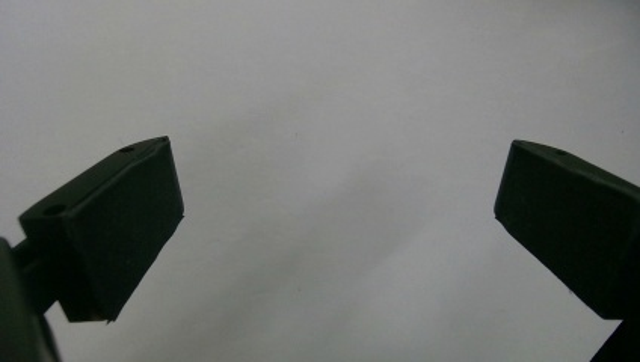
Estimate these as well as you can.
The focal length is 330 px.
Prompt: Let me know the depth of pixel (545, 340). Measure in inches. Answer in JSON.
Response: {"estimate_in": 5.9}

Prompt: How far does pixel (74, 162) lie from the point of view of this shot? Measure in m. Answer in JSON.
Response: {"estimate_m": 0.170}

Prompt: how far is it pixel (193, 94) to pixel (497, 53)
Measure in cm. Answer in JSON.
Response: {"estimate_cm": 21.2}

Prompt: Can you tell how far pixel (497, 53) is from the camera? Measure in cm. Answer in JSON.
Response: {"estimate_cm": 23.6}

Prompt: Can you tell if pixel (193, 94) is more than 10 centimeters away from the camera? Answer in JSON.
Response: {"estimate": true}

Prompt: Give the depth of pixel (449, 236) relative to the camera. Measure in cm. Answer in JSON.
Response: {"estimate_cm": 16.9}

